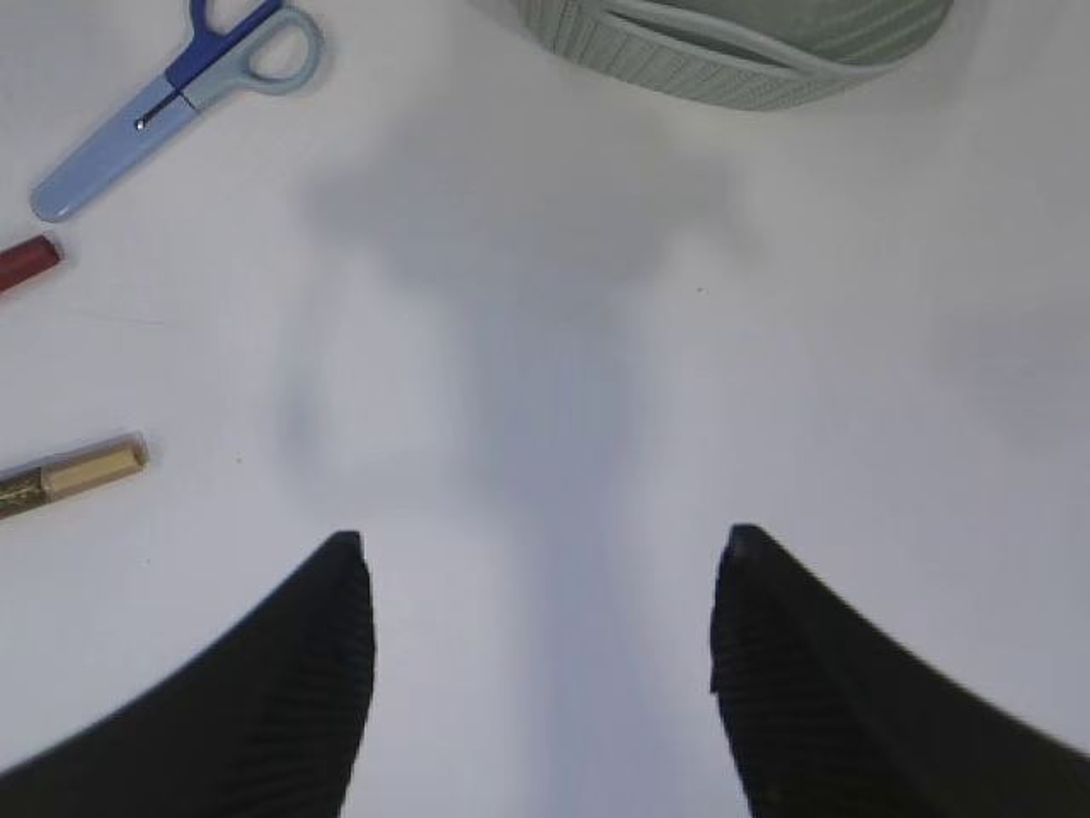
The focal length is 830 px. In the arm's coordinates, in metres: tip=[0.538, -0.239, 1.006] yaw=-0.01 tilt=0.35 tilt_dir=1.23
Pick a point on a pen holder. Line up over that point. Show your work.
Pen holder: pixel (751, 55)
Going straight down, the gripper lands at: (466, 389)
Gap right in the image ≈ 0.086 m
Gap up in the image ≈ 0.111 m
Image right, in the arm's axes = (cos(yaw), sin(yaw)) = (cos(-0.01), sin(-0.01)) = (1.000, -0.010)
Image up, in the arm's axes = (-sin(yaw), cos(yaw)) = (0.010, 1.000)
Move = gap right × image right + gap up × image up = 0.086 × (1.000, -0.010) + 0.111 × (0.010, 1.000) = (0.087, 0.110) m
Goal = tip + move = (0.538, -0.239) + (0.087, 0.110) = (0.625, -0.129) m
Distance to move = √(0.087² + 0.110²) = 0.140 m
Lined up before moving (within 0.02 m)? 0.140 ≥ 0.02, so no
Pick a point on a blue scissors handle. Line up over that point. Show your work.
Blue scissors handle: pixel (210, 43)
Going straight down, the gripper lands at: (466, 389)
Gap right in the image ≈ -0.093 m
Gap up in the image ≈ 0.130 m
Image right, in the arm's axes = (cos(yaw), sin(yaw)) = (cos(-0.01), sin(-0.01)) = (1.000, -0.010)
Image up, in the arm's axes = (-sin(yaw), cos(yaw)) = (0.010, 1.000)
Move = gap right × image right + gap up × image up = -0.093 × (1.000, -0.010) + 0.130 × (0.010, 1.000) = (-0.092, 0.131) m
Goal = tip + move = (0.538, -0.239) + (-0.092, 0.131) = (0.446, -0.108) m
Distance to move = √((-0.092)² + 0.131²) = 0.160 m
Lined up before moving (within 0.02 m)? 0.160 ≥ 0.02, so no
